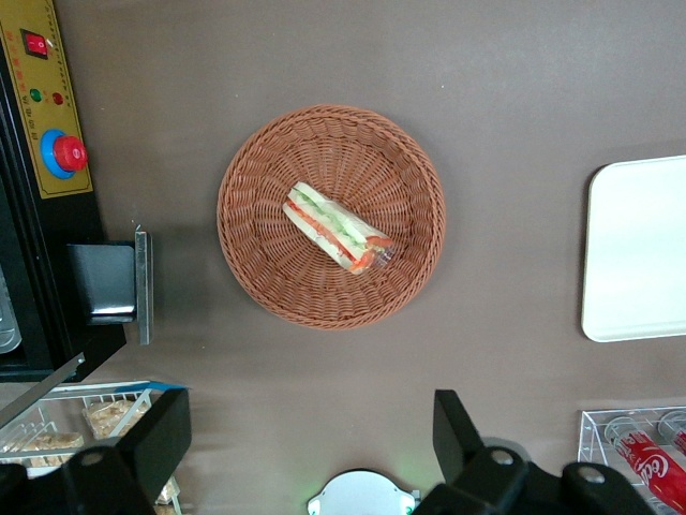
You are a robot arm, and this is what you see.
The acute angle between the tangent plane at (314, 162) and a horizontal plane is 2 degrees.
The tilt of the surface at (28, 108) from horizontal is 87 degrees.
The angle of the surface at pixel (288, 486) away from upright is 90 degrees.
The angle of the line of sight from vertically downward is 17 degrees.
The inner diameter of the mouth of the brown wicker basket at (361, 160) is 10.8 inches.
